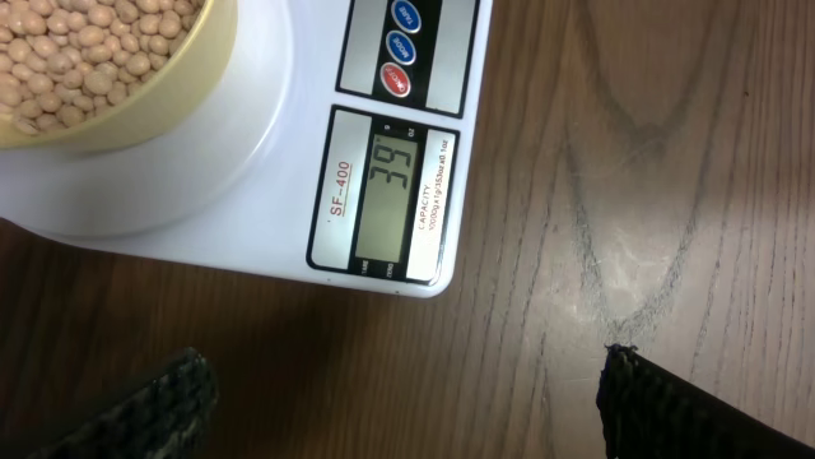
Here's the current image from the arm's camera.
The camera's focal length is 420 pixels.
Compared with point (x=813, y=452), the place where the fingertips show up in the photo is higher.
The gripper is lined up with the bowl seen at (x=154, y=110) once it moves 7.3 centimetres to the left and 5.1 centimetres up.
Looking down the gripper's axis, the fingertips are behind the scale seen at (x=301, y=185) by 8.7 centimetres.
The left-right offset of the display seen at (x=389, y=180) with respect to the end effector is 0.8 centimetres to the left.
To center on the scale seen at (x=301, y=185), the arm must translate left.
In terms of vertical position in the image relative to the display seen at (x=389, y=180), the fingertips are further down.
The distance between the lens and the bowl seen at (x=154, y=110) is 11.8 centimetres.
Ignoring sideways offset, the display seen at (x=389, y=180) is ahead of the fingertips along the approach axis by 9.6 centimetres.
